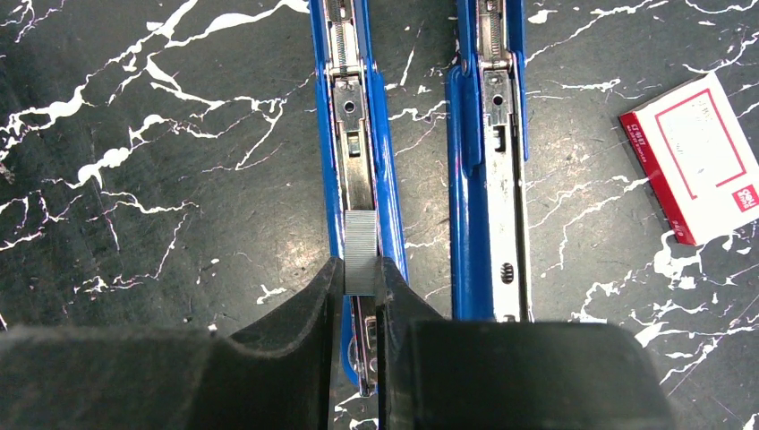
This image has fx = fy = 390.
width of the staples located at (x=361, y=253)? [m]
0.013 m or so.
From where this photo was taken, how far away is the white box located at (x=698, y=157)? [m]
0.172 m from the camera.
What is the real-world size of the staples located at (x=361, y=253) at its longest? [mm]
That's around 33 mm.
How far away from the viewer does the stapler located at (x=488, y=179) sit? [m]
Estimated at 0.157 m.
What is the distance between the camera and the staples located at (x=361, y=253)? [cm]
Roughly 14.9 cm.
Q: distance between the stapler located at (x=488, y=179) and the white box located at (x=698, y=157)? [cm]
My estimate is 10.1 cm.
